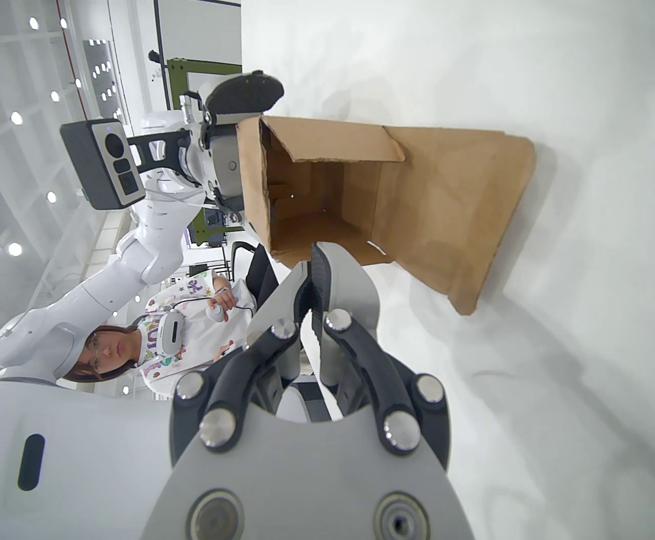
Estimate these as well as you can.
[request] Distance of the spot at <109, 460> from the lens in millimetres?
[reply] About 324 mm
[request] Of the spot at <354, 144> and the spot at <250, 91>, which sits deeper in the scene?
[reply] The spot at <250, 91>
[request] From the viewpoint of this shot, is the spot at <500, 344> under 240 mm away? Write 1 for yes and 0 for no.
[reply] 1
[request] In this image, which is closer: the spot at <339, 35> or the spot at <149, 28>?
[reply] The spot at <339, 35>
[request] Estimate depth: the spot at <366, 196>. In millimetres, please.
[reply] About 178 mm
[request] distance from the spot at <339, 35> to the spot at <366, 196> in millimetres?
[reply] About 125 mm
